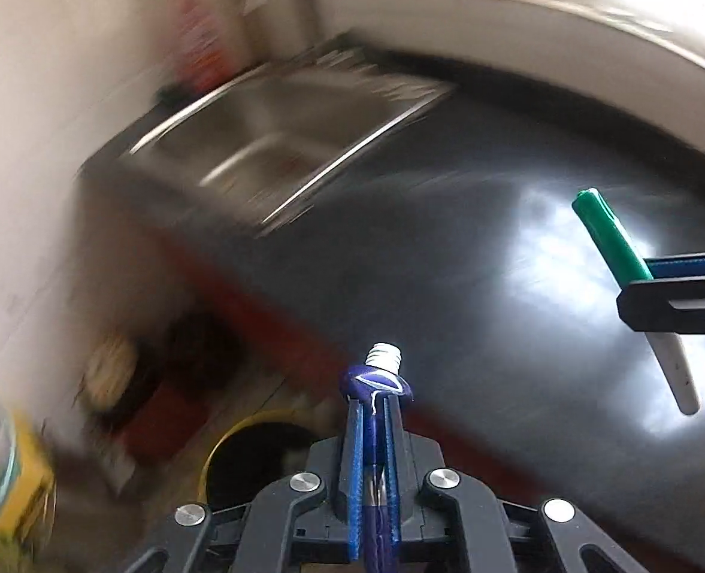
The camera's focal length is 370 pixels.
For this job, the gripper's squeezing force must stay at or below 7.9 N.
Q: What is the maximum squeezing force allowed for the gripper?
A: The gripper's squeezing force may be at most 7.9 N.
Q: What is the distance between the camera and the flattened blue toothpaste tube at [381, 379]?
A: 12.8 centimetres.
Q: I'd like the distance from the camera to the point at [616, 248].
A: 10.6 centimetres.
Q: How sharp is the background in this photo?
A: Blurry, with visible motion blur
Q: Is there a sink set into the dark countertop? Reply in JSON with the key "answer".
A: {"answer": "yes"}
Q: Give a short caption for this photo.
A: Gripper holding a tube beside a counter
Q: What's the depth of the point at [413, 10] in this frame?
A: 50.7 centimetres.
